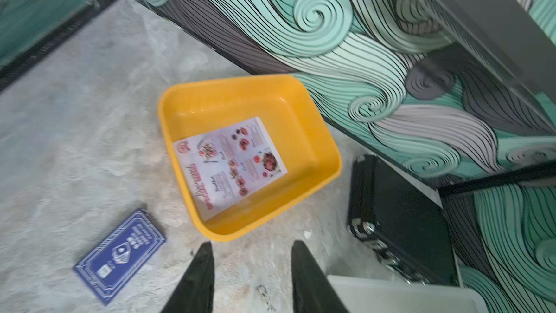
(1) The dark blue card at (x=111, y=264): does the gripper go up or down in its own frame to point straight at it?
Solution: Down.
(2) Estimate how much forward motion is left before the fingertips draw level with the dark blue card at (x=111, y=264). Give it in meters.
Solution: Roughly 0.109 meters.
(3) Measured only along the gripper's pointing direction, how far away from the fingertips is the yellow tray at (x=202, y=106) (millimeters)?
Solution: Roughly 349 millimeters.
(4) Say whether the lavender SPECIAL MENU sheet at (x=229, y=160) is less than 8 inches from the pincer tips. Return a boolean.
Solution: False
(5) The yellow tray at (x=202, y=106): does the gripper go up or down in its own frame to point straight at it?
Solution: Down.
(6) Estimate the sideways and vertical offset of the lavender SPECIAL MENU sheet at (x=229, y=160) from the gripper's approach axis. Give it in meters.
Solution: Left 0.045 meters, then down 0.162 meters.
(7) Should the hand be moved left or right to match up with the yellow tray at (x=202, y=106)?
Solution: Left.
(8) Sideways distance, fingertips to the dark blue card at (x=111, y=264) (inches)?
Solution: Left 7.1 inches.
